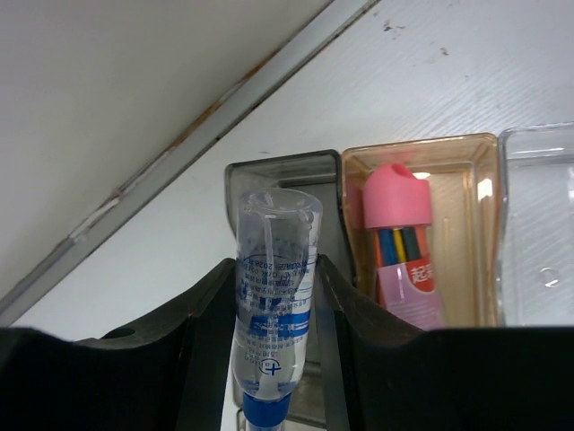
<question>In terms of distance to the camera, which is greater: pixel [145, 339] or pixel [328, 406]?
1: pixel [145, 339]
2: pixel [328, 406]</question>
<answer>2</answer>
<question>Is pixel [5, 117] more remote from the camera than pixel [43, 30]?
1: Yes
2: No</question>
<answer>1</answer>
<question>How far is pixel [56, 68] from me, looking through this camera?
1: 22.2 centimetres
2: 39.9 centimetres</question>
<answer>1</answer>
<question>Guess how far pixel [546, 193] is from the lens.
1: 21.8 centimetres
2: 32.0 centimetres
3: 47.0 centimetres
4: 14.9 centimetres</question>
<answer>1</answer>
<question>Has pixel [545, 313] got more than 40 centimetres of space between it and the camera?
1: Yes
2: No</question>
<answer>2</answer>
